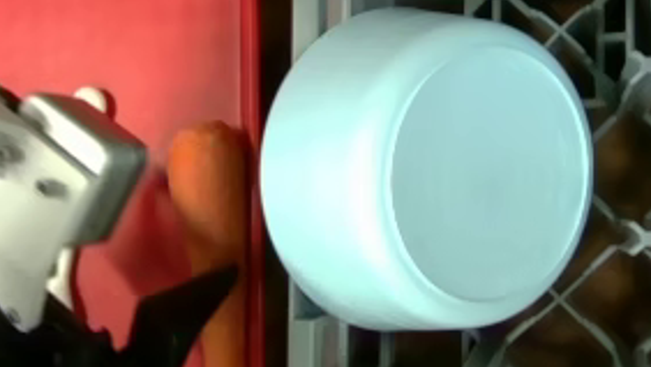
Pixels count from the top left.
Where along the depth axis is point [259, 88], counting from the camera? A rough figure will do.
about 14 in

Along the viewing direction, how far away is point [301, 218]? A rough figure will do.
about 9 in

depth of point [245, 171]
A rough figure will do.
about 14 in

how far past point [310, 331] is point [155, 153], depth-wise
A rough figure will do.
about 5 in

